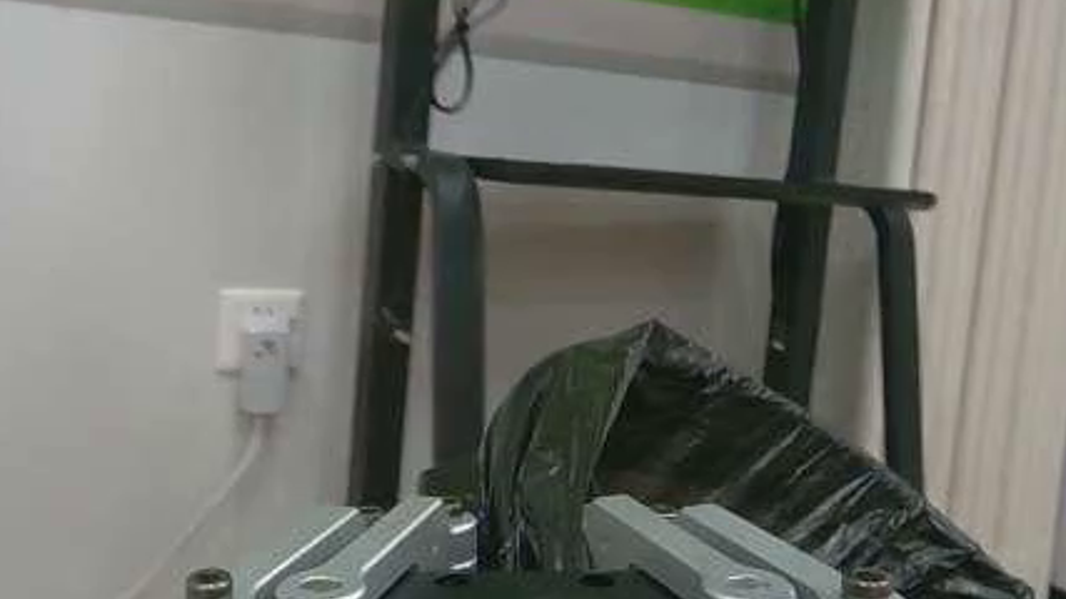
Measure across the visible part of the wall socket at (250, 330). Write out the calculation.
Physical size ≈ 8.2 cm
Endpoints: (218, 330), (300, 330)
Size in the image = 300 − 218 = 82 px
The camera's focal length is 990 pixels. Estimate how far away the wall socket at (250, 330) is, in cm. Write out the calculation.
Distance from the camera = focal length × physical size ÷ size in the image = 990 × 8.2 ÷ 82 = 99.0 cm
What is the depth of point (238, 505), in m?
1.024
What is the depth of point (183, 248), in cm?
96.7
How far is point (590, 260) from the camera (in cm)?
116.1
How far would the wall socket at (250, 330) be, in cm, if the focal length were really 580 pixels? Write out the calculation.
Distance from the camera = focal length × physical size ÷ size in the image = 580 × 8.2 ÷ 82 = 58.0 cm
